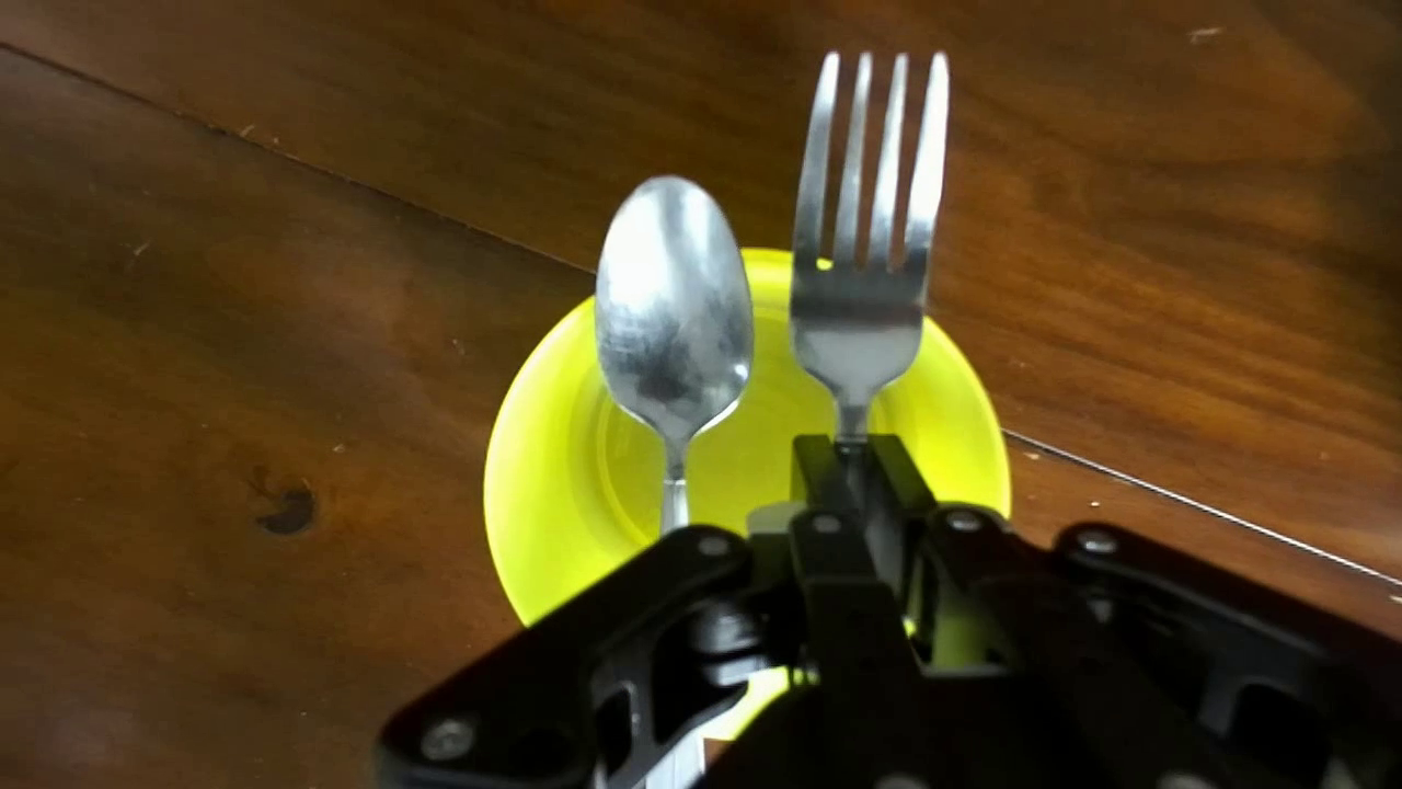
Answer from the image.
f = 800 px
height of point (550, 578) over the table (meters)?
0.042 meters.

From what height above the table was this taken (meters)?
0.219 meters.

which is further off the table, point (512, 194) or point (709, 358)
Point (709, 358).

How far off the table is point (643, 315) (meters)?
0.060 meters.

